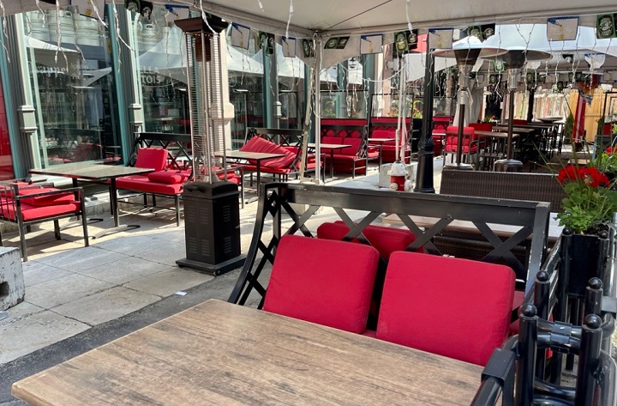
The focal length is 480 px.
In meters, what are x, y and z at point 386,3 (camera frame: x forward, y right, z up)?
(5.41, 0.87, 2.24)

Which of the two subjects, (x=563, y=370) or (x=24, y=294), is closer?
(x=563, y=370)

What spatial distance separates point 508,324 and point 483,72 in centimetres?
1540

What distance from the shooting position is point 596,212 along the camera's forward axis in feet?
8.95

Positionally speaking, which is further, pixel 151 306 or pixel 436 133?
pixel 436 133

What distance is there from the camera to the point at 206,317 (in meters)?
2.24

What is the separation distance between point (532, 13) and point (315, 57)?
9.44 feet

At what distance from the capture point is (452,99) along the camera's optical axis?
19250mm

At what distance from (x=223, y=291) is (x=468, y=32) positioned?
4495 millimetres

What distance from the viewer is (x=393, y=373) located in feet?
5.65

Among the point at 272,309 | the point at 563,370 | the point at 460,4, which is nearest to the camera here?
the point at 272,309

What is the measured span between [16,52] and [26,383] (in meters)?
7.51

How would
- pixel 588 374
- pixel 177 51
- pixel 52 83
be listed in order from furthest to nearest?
1. pixel 177 51
2. pixel 52 83
3. pixel 588 374

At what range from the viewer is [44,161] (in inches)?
325

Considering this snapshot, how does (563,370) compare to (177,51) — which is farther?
(177,51)

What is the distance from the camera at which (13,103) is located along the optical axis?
765cm

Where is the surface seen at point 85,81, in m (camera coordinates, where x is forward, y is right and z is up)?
(8.81, -4.07, 2.21)

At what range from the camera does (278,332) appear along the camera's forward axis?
207cm

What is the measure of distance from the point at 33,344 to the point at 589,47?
829 centimetres

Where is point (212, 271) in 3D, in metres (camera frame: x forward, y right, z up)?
(5.27, -1.04, -0.75)

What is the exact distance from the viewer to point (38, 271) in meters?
5.44

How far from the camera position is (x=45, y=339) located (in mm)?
3846

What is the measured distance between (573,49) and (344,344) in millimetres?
8697
